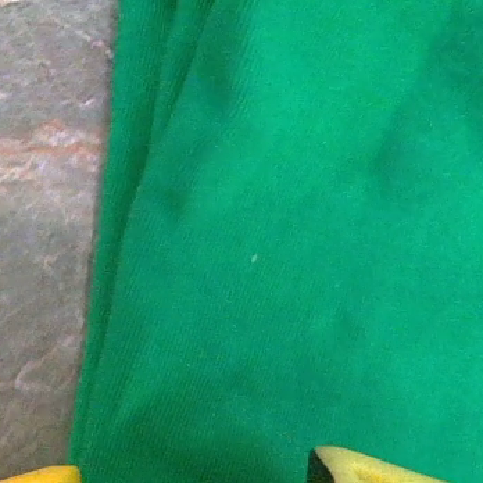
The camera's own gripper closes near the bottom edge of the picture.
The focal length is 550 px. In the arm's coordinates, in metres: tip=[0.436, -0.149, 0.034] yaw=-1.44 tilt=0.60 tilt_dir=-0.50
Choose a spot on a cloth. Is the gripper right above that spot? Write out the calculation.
Cloth: at (367, 225)
Where the gripper would land: (167, 455)
Gap right in the image: about 0.047 m
Gap up in the image: about 0.046 m
Image right, in the arm's axes = (cos(yaw), sin(yaw)) = (cos(-1.44), sin(-1.44)) = (0.130, -0.991)
Image up, in the arm's axes = (-sin(yaw), cos(yaw)) = (0.991, 0.130)
Move = gap right * image right + gap up * image up = 0.047 * (0.130, -0.991) + 0.046 * (0.991, 0.130) = (0.052, -0.041) m
Goal = tip + move = (0.436, -0.149) + (0.052, -0.041) = (0.488, -0.190) m
Length of the move = sqrt(0.052^2 + (-0.041)^2) = 0.066 m
Lined up (within 0.02 m)? 0.066 >= 0.02, so no
